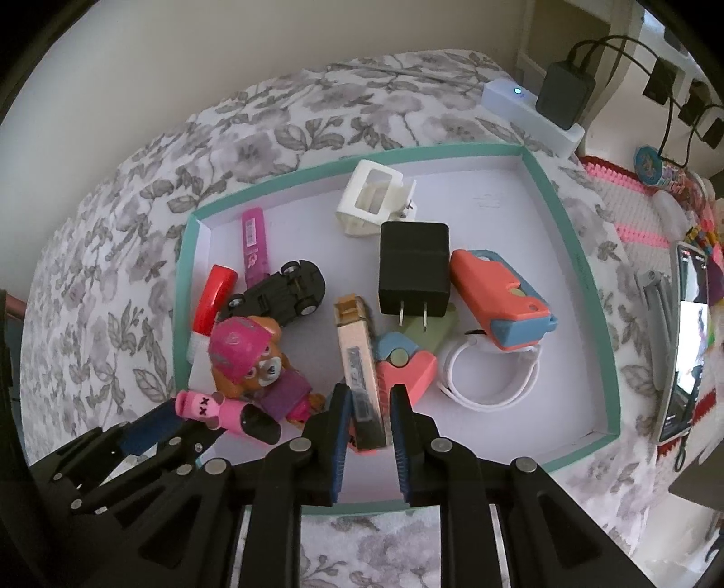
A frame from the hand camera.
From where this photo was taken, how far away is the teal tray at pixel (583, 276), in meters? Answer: About 0.147 meters.
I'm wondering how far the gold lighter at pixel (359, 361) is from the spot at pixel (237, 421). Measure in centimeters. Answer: Roughly 6.7 centimeters.
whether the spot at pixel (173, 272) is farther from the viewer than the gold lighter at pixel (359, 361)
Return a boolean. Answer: True
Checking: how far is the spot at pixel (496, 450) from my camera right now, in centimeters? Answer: About 14.9 centimeters from the camera.
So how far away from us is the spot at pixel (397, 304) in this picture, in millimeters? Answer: It's roughly 152 millimeters from the lens.
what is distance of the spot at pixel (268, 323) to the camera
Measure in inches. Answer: Its depth is about 5.3 inches.
